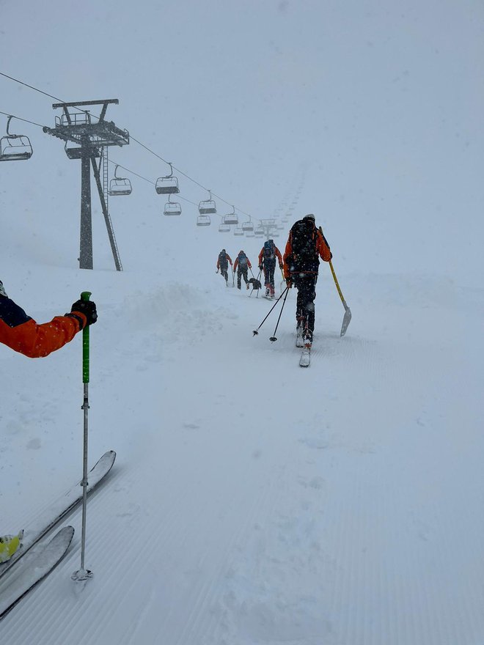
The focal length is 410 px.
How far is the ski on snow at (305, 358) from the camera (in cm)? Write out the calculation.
Opposite edges: (306, 347), (303, 367)
Physical span ≈ 33.8 cm
Span in pixels = √((306 − 303)² + (367 − 347)²) = 20 px
Distance from the camera = focal length × physical span ÷ span in pixels = 410 × 33.8 ÷ 20 = 692.9 cm
